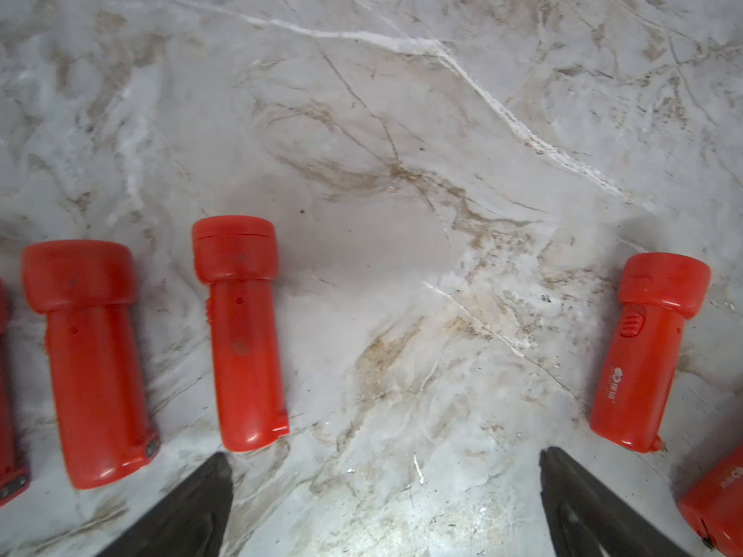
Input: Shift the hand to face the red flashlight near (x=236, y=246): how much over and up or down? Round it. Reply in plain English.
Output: 0.08 m to the left and 0.03 m up.
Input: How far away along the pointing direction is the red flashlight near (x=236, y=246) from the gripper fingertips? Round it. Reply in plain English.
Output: 0.10 m along the approach axis.
